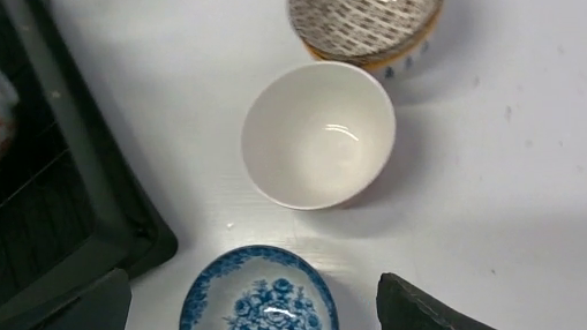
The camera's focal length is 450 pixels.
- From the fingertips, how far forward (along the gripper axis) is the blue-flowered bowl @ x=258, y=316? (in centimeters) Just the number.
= 9.5
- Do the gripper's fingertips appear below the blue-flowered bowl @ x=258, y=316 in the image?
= no
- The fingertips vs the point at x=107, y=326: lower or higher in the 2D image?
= higher
